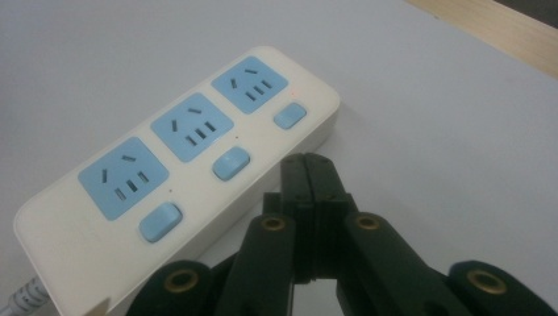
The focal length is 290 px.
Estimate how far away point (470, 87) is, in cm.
20.7
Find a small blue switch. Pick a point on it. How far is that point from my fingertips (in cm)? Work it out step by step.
Where the fingertips would meet: pixel (301, 174), depth ≈ 11.2 cm
Small blue switch: pixel (230, 163), depth ≈ 14.1 cm
Forward = object depth - fingertip depth = 14.1 - 11.2 = 2.9 cm
Right of the fingertips ≈ -3.2 cm
Down from the fingertips ≈ -0.4 cm
Distance = √(forward² + right² + down²) = √(2.9² + (-3.2)² + (-0.4)²) = 4.3 cm
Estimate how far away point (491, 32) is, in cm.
26.3
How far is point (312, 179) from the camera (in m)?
0.093
